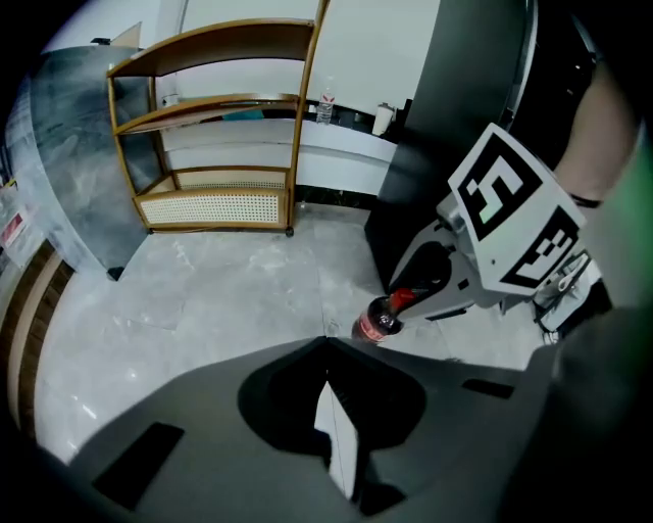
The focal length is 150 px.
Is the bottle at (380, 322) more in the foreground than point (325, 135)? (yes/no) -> yes
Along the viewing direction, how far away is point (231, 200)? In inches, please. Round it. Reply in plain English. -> Seen from the camera, point (231, 200) lies at a depth of 18 in.
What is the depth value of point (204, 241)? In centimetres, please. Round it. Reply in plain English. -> Relative to the camera, point (204, 241) sits at a depth of 52 cm.
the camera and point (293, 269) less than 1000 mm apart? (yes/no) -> yes
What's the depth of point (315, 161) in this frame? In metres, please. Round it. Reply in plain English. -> The depth of point (315, 161) is 0.66 m.
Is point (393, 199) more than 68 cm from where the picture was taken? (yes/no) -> no
